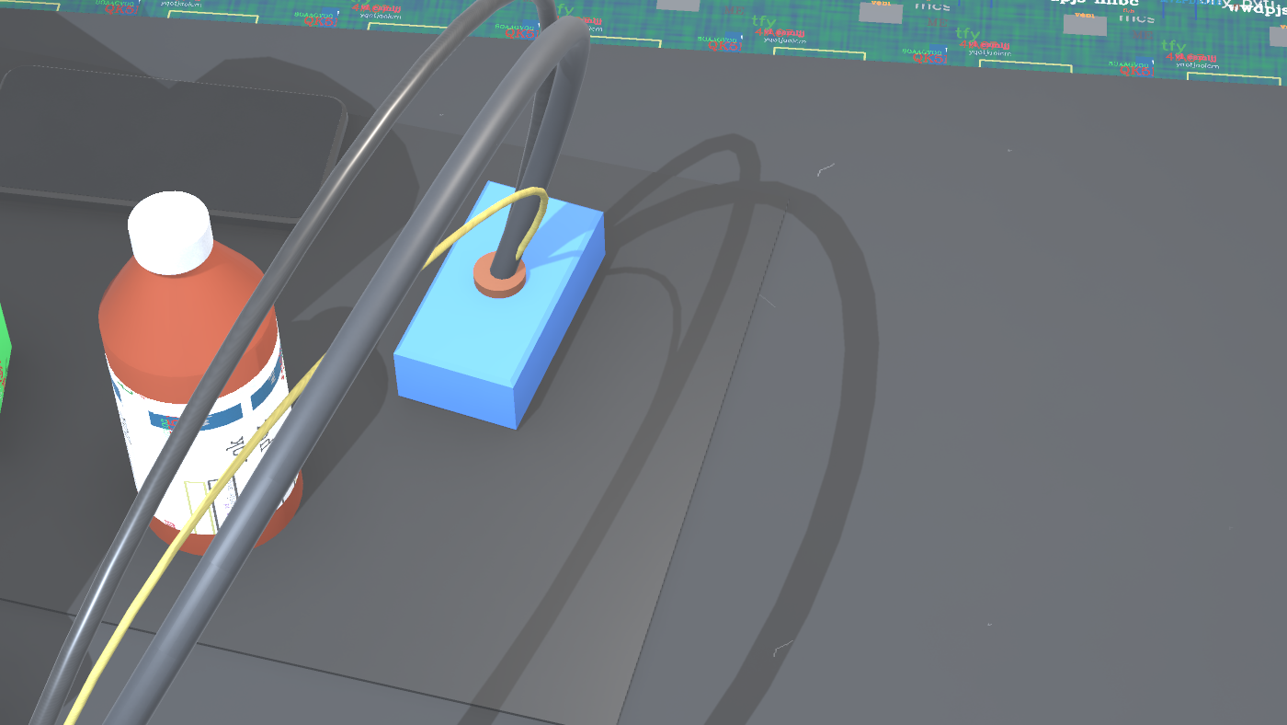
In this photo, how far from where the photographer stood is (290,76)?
4.842 feet

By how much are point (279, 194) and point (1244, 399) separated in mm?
425

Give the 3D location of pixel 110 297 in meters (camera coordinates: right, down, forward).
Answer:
(-0.202, -0.025, 1.228)

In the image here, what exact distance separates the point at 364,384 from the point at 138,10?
149.6 cm

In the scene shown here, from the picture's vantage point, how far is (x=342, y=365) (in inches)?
36.18

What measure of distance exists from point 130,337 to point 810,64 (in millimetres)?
393

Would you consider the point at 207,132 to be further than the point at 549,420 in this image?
Yes

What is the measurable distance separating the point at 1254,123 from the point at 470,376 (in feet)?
1.254

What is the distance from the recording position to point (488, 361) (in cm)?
132.6

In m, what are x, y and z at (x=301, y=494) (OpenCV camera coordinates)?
(-0.140, 0.054, 1.322)

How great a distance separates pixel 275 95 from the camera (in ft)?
4.774

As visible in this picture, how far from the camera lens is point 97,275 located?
1401mm

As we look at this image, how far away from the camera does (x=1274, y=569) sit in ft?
4.247

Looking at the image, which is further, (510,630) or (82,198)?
(82,198)

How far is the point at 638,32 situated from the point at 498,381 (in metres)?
1.470

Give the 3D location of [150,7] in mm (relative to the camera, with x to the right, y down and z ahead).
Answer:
(-425, -305, 2791)

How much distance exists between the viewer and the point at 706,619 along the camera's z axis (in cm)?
128.4

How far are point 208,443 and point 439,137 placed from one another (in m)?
0.251

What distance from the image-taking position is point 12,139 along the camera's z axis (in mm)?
1441

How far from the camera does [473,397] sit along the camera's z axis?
1.335 meters
